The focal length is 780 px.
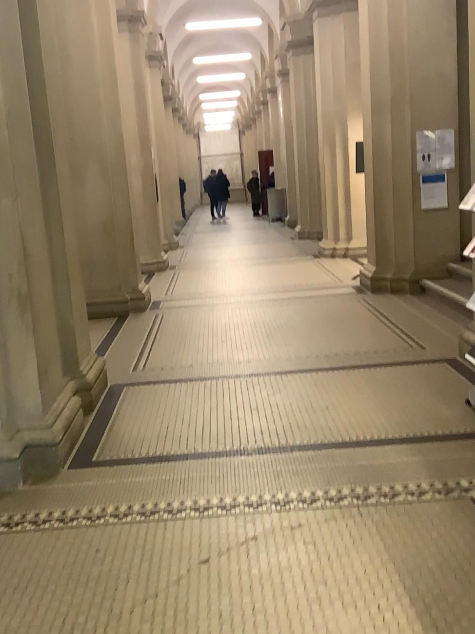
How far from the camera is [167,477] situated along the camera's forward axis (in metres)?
4.03

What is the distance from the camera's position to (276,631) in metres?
2.60

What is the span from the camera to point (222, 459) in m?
4.28

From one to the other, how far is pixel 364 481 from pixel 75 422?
1779 mm

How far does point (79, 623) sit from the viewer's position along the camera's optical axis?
8.92 ft

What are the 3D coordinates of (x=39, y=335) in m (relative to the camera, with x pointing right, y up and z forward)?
(-1.12, -0.10, 4.35)

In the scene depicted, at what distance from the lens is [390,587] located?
2821 millimetres

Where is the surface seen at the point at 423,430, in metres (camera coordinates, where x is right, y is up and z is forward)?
(1.05, -0.64, 4.43)

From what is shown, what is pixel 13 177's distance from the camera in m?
4.06

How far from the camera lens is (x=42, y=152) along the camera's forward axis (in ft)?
14.2

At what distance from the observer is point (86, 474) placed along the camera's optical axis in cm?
417

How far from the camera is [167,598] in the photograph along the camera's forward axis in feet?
9.38

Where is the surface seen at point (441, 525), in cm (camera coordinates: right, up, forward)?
(86, -87, 328)
